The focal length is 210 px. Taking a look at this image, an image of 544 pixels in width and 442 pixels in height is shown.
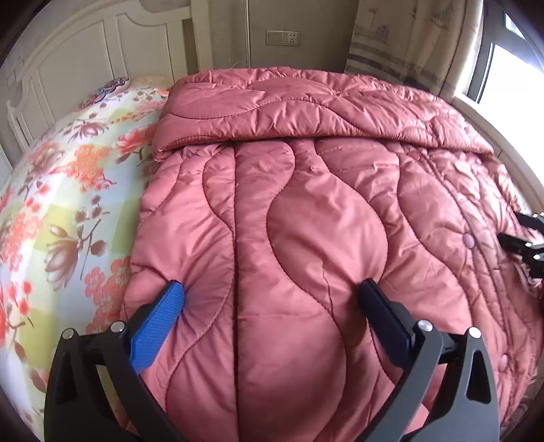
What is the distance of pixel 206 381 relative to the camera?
0.074 metres

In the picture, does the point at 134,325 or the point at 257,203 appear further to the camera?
the point at 257,203

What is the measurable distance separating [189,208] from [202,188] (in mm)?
20

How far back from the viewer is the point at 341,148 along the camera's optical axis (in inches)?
6.81

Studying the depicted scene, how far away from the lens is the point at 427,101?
21.3 centimetres

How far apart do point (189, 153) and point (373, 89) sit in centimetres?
22.6

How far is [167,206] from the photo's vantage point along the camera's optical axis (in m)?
0.126

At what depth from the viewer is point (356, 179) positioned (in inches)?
6.02

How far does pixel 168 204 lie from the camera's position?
12.7 cm

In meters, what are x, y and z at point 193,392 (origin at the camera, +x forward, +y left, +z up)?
(0.070, 0.036, -0.079)

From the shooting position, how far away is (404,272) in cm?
10.8

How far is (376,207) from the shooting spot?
137 millimetres

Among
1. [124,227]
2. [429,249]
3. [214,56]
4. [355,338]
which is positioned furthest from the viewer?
[214,56]

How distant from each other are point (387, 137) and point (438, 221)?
0.094m

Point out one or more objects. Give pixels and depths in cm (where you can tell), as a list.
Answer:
- large pink quilted coat [306,211]: 13.3 cm
- socket [292,37]
- thick band [299,108]
- floral bedsheet [61,211]
- curtain [408,40]
- white headboard [68,68]

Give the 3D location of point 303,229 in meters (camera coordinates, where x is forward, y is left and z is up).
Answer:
(0.125, -0.019, -0.003)

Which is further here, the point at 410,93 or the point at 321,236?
the point at 410,93

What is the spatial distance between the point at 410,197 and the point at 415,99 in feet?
0.648
